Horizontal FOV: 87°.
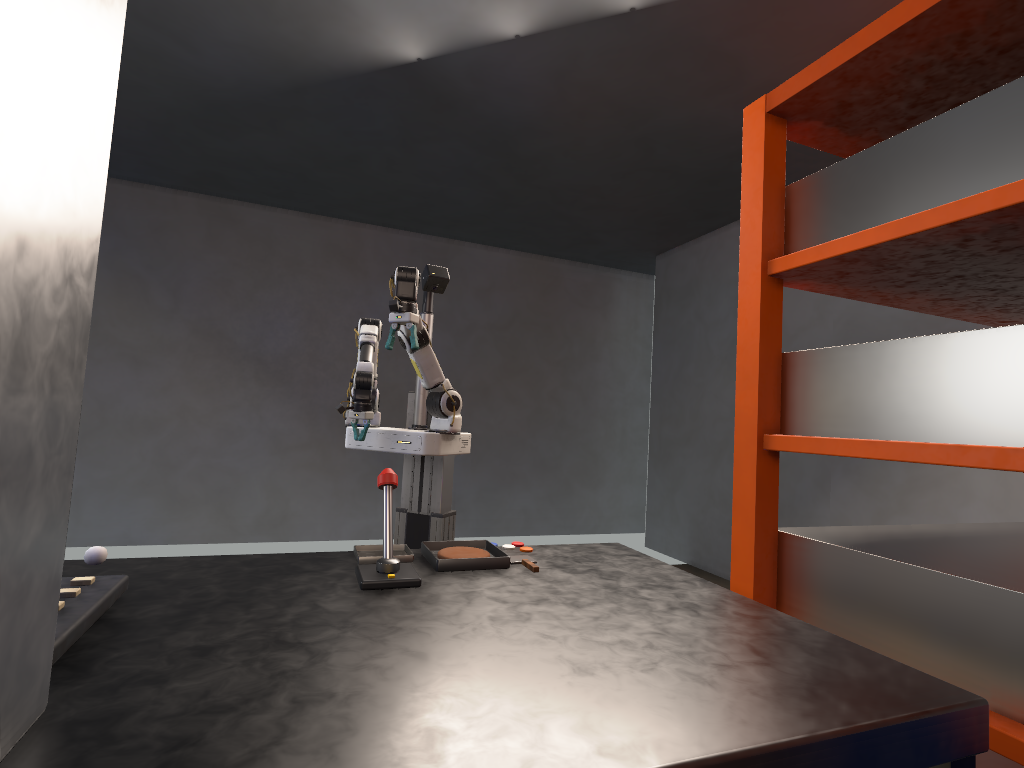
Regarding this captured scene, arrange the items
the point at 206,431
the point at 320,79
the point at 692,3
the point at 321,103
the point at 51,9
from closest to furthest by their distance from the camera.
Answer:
the point at 51,9 → the point at 692,3 → the point at 320,79 → the point at 321,103 → the point at 206,431

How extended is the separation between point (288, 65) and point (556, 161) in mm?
1879

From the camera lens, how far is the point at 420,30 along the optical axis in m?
2.735

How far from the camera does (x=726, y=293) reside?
4.984 meters

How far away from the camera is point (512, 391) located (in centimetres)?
606.4

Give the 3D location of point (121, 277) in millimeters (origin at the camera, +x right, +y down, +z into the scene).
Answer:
(-3477, -948, 4765)

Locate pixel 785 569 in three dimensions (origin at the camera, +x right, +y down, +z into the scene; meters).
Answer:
(0.792, 0.537, 1.549)

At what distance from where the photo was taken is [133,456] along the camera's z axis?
15.541 feet

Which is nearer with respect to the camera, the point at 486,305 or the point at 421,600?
the point at 421,600

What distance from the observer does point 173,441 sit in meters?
4.852

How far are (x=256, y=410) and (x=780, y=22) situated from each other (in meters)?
4.927

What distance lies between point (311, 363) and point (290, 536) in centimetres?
168.8

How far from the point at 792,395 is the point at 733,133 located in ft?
8.645

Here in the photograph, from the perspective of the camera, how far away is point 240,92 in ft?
11.038

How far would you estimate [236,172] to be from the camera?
4520 millimetres

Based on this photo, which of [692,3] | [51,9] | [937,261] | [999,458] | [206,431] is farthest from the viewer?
[206,431]

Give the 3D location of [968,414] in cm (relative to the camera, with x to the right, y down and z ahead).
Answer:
(98.3, 6.6, 115.3)

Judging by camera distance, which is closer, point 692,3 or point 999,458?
point 999,458

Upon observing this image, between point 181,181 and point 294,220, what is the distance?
97.2cm

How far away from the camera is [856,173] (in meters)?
1.439

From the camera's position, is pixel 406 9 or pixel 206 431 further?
pixel 206 431

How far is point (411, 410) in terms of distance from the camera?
2.167m

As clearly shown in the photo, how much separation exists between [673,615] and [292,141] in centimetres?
408.3
